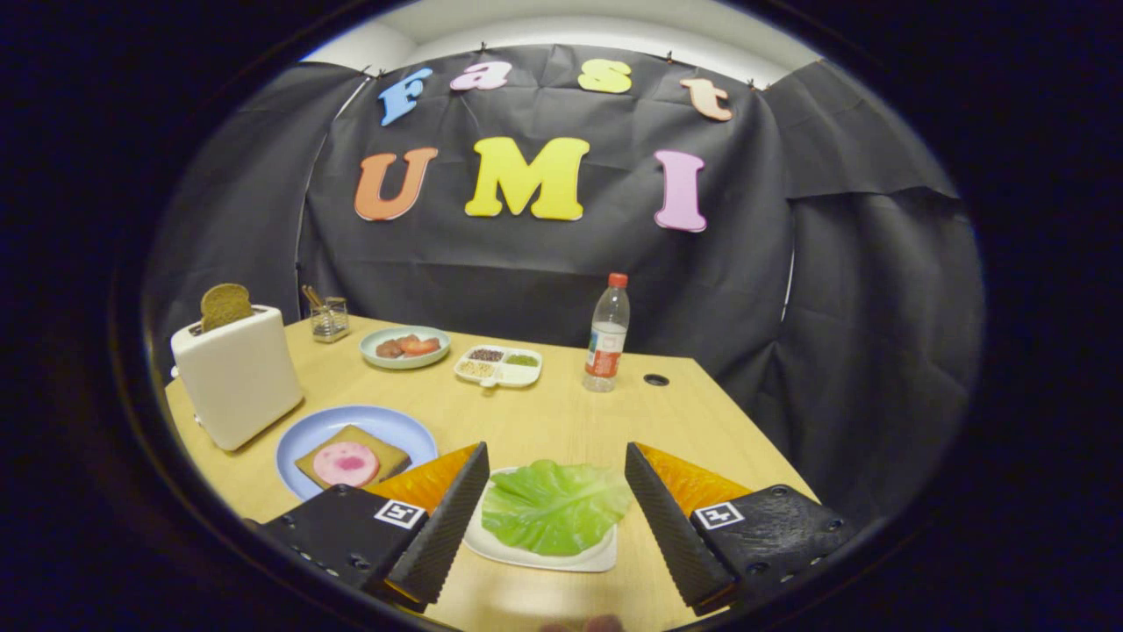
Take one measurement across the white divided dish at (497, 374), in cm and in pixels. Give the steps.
True span ≈ 17.6 cm
Edges: (454, 366), (541, 366)
Apparent span = 541 − 454 = 87 px
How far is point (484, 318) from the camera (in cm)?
84.6
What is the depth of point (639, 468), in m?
0.116
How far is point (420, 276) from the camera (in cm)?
80.4
